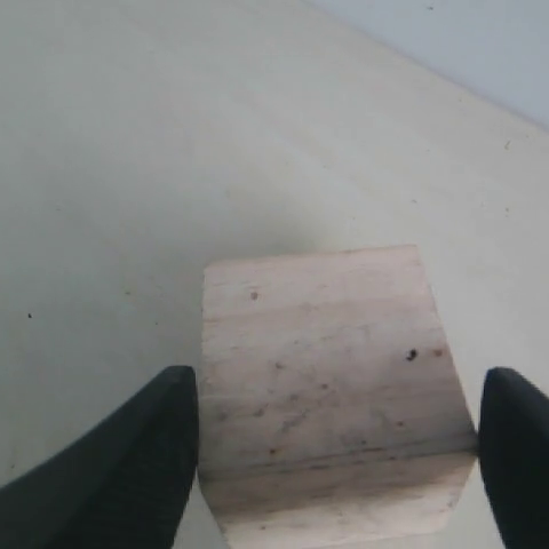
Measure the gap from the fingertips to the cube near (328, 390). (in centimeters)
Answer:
0.7
